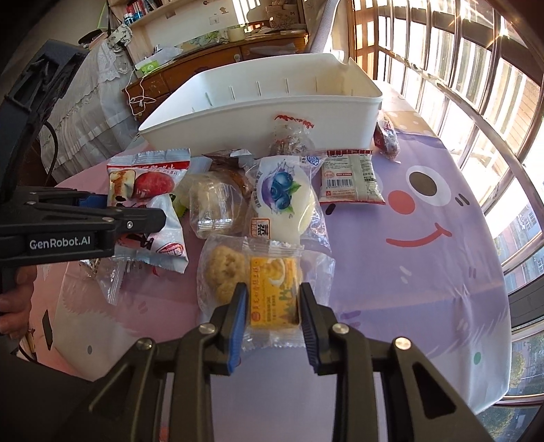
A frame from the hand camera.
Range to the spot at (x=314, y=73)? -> 34.4 cm
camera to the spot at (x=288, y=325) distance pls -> 9.8 cm
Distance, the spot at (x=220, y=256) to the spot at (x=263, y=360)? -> 9.3 cm
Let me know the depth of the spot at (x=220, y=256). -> 16.8 cm
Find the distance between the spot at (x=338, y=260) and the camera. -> 17.9 cm
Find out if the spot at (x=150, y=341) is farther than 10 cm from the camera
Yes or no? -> no
